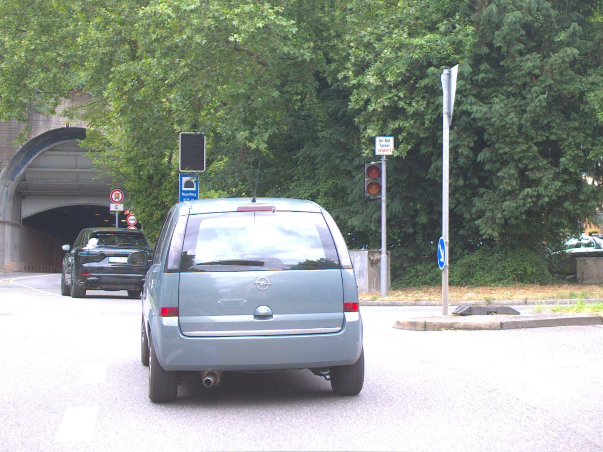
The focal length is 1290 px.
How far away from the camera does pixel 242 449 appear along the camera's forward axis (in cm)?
830

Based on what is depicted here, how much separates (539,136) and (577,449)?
19.7m

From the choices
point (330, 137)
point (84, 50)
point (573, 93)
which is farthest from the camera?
point (84, 50)

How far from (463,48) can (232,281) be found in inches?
798

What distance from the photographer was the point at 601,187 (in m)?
27.7

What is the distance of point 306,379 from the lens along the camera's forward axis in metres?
9.10

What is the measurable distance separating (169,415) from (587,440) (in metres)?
2.97

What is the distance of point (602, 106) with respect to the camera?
26.8 metres

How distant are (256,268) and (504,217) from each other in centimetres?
1949

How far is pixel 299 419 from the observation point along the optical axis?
30.7ft

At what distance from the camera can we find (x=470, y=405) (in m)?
9.98

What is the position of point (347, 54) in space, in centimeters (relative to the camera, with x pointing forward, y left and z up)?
(3053, -109, 404)

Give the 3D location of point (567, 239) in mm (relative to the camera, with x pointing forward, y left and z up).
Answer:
(33905, -6975, -363)

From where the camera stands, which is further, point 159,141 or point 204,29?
point 159,141

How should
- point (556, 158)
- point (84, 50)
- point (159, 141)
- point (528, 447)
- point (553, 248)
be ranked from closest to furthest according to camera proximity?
point (528, 447), point (556, 158), point (553, 248), point (159, 141), point (84, 50)

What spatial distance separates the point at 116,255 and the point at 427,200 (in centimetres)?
761

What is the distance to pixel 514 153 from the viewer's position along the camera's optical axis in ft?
90.6

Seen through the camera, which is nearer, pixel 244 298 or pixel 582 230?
pixel 244 298

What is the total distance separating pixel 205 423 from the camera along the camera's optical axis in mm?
9173

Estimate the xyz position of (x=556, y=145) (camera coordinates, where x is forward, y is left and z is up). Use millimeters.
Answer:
(28803, -5694, 1790)

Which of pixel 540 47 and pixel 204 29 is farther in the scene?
pixel 204 29

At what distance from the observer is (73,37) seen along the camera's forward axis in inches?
1721

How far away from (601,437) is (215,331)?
2726 mm
